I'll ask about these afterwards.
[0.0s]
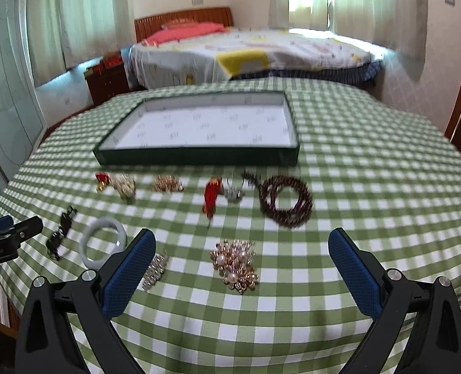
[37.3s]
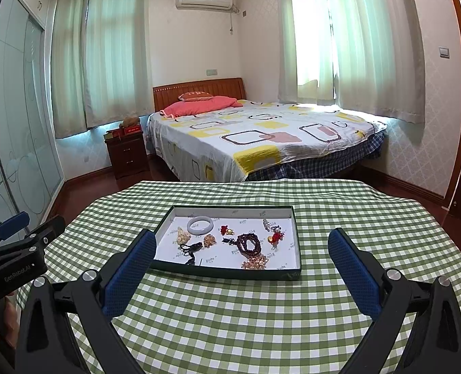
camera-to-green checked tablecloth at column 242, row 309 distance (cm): 31.9
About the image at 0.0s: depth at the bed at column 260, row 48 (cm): 70.9
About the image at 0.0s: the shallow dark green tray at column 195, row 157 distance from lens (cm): 28.5
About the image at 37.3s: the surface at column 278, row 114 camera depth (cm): 168.5
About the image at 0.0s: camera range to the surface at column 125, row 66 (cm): 189.7
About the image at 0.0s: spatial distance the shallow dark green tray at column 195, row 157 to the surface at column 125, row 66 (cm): 239.3
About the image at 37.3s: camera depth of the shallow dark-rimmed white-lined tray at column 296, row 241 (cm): 42.3
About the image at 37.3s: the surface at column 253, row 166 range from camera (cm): 85.2
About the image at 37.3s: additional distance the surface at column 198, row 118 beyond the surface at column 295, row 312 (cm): 155.3
